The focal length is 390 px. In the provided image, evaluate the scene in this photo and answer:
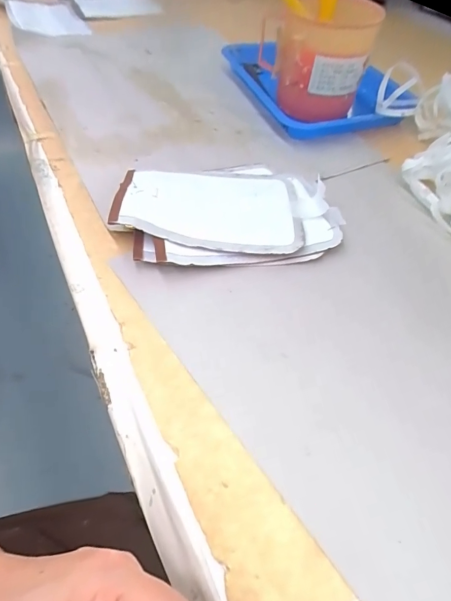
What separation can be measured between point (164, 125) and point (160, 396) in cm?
38.6

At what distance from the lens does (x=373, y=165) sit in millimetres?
474

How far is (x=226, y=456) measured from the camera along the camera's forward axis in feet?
0.855

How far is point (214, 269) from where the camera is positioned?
1.160ft

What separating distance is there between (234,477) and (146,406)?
0.079m

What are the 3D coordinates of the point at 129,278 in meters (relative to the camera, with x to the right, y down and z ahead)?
(-0.087, -0.019, 0.348)

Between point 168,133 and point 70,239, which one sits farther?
point 168,133

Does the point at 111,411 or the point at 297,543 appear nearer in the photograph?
the point at 297,543

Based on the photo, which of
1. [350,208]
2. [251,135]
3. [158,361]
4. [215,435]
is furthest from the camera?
[251,135]

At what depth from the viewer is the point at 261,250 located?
362 millimetres

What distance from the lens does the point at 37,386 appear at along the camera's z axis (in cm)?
173.3

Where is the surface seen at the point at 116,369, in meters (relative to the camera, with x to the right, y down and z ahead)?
(-0.085, 0.053, 0.301)

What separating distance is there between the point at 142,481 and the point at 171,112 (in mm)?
475

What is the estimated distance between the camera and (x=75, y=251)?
359mm

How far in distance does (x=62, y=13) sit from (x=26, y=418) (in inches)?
61.03

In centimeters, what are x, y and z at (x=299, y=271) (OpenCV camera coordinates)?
(6.8, -2.7, 35.7)

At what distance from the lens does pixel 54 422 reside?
176.6 cm

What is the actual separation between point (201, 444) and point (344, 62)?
0.462 meters

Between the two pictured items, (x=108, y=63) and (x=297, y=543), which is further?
(x=108, y=63)

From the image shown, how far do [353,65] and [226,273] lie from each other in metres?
0.331

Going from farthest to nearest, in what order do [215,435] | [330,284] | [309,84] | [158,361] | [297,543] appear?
[309,84]
[330,284]
[158,361]
[215,435]
[297,543]

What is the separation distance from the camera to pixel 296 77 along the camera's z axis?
0.499 m

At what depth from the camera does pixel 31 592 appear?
16.6cm
